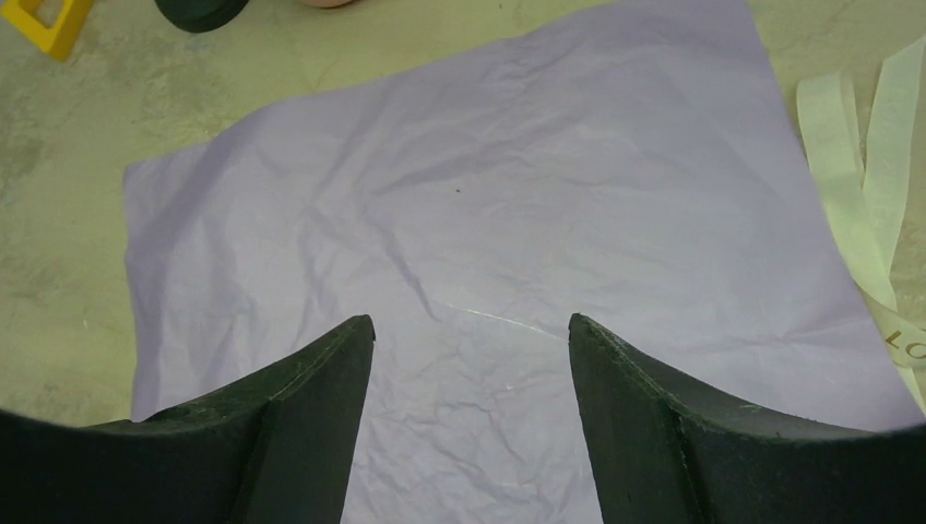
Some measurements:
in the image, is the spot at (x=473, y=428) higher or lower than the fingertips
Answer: lower
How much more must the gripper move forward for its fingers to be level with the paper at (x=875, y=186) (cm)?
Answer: 16.4 cm
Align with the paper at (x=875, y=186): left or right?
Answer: right
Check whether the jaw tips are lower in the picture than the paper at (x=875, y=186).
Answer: yes
